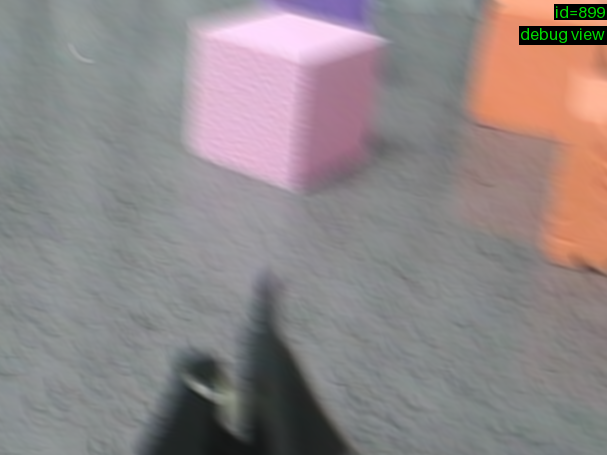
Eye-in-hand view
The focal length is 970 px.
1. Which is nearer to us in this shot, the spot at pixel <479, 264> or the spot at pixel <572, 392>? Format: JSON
{"estimate": "spot at pixel <572, 392>"}
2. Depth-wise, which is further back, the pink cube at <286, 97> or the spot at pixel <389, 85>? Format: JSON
{"estimate": "spot at pixel <389, 85>"}
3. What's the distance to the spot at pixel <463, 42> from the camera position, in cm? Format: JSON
{"estimate_cm": 67.5}
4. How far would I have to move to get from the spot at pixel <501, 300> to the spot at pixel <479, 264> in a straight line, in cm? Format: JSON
{"estimate_cm": 2.6}
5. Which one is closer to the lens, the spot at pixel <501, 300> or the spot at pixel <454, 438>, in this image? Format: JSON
{"estimate": "spot at pixel <454, 438>"}
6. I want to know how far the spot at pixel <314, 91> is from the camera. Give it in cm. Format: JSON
{"estimate_cm": 40.5}
